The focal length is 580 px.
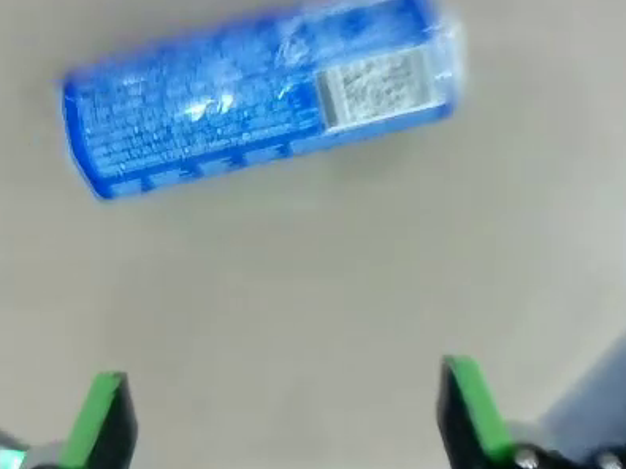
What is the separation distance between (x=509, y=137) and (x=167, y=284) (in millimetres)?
160

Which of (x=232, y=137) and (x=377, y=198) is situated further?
(x=377, y=198)

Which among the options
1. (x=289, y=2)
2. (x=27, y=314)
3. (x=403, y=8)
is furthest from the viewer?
(x=27, y=314)

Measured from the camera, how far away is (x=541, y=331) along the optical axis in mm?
266

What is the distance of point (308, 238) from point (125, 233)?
78mm

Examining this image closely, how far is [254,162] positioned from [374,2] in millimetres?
57

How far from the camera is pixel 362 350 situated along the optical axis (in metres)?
0.270

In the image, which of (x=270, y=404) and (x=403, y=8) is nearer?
(x=403, y=8)

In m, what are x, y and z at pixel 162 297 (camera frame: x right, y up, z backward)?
(-0.068, -0.029, -0.256)

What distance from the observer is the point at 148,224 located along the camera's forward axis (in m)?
0.237

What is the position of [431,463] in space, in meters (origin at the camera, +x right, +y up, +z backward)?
(0.070, -0.129, -0.307)

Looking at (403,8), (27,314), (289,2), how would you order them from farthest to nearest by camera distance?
(27,314), (289,2), (403,8)

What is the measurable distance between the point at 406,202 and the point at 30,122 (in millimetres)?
158

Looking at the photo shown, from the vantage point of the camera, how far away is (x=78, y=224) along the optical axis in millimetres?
237

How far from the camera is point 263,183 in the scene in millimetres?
230

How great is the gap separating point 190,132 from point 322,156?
0.079m

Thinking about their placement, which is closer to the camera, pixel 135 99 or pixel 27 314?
pixel 135 99

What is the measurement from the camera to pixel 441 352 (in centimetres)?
27.1

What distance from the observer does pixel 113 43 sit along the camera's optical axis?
0.201m

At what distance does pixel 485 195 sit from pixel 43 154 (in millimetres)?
185

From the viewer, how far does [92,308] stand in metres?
0.260

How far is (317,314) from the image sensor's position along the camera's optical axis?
0.855 ft

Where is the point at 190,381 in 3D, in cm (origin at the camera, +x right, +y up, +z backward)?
(-6.0, -7.4, -27.9)
